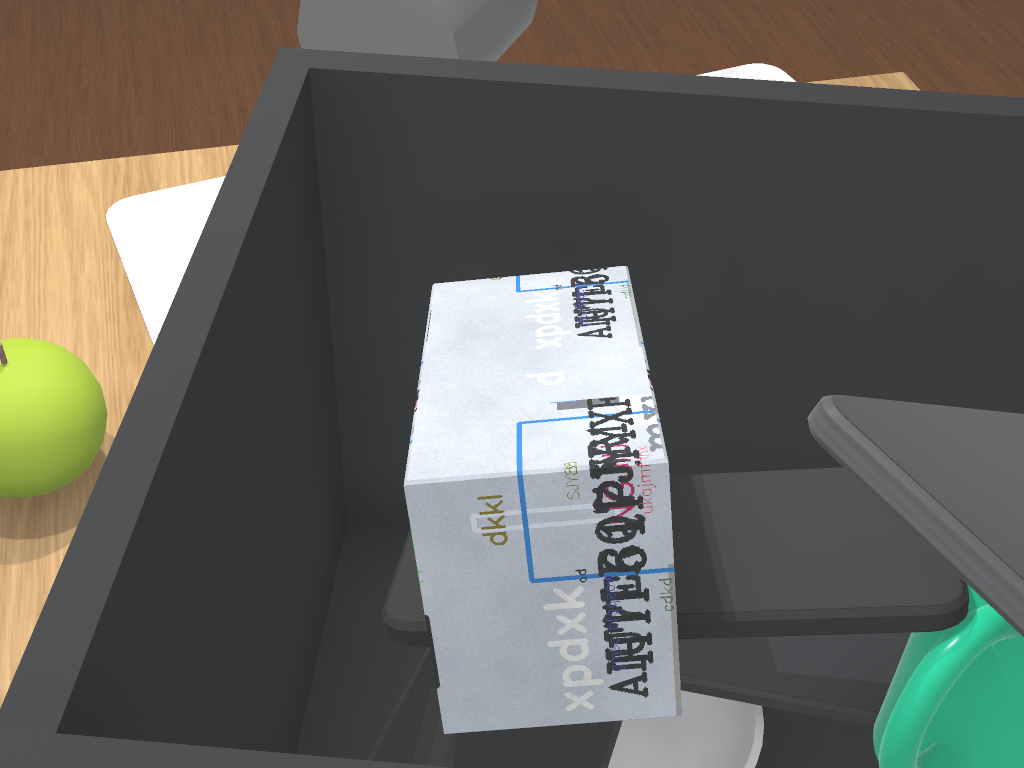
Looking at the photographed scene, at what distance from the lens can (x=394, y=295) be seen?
0.46 m

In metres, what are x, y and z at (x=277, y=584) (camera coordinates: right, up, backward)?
(-0.075, -0.064, -0.416)

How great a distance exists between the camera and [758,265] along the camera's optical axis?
1.452ft

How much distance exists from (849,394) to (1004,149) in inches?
4.39

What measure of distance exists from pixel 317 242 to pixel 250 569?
0.12 metres

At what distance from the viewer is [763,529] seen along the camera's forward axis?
1.248 feet

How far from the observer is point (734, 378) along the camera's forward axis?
479 mm

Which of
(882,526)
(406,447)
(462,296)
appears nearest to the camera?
(882,526)

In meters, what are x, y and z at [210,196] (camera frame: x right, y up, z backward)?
(-0.170, 0.105, -0.728)

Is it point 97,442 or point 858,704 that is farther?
point 97,442

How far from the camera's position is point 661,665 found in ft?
1.08

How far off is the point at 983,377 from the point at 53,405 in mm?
363

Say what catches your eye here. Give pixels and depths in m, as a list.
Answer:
- box (542, 505): 0.307 m

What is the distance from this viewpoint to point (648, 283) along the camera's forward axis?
452 millimetres

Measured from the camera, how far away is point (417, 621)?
360 millimetres

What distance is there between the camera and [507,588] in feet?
1.04

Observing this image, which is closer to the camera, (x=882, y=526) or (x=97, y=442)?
(x=882, y=526)

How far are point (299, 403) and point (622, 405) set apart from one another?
14.2 cm
